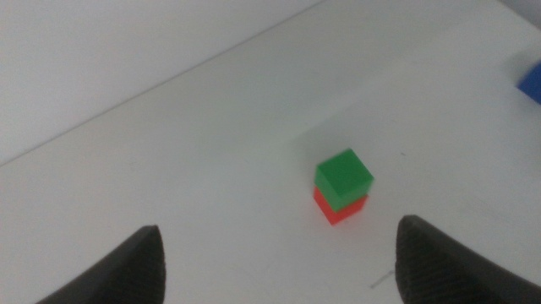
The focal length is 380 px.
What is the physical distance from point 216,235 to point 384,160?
26.8 centimetres

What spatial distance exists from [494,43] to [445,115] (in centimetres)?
19.2

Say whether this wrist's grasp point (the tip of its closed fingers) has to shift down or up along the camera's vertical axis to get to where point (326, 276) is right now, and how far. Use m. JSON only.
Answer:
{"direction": "down", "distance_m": 0.130}

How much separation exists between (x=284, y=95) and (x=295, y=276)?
305 millimetres

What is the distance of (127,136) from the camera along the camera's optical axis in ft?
2.080

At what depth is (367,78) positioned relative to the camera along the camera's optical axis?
66.1cm

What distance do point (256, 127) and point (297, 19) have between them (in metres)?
0.263

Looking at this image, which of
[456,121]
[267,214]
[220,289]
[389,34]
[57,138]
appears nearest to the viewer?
[220,289]

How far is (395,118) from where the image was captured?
0.611 metres

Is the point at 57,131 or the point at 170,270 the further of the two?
the point at 57,131

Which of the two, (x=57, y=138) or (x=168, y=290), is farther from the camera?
(x=57, y=138)

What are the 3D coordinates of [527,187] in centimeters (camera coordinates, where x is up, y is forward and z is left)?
(-5.0, 53.2, -35.7)

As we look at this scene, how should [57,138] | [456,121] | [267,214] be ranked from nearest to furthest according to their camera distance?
[267,214] → [456,121] → [57,138]

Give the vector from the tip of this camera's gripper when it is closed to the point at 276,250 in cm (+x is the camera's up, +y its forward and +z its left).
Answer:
(-10.2, 39.8, -0.5)

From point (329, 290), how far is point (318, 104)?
0.977ft

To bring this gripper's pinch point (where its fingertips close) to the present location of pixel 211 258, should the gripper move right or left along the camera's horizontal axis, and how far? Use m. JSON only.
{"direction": "left", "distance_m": 0.083}

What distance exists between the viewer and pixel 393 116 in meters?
0.614

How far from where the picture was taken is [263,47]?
2.357ft

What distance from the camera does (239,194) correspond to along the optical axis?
1.852 feet

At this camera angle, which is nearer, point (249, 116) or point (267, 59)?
point (249, 116)

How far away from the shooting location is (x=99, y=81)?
59.4 cm

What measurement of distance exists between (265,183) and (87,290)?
1.608 feet

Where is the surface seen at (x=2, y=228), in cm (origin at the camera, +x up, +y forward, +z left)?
(-11.3, 56.4, 39.3)

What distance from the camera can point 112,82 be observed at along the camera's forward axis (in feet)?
1.996

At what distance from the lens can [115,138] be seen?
633 millimetres

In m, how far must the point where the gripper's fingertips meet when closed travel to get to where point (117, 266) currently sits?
0.049

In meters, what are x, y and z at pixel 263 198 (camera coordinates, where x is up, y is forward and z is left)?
(-0.069, 0.559, 0.010)
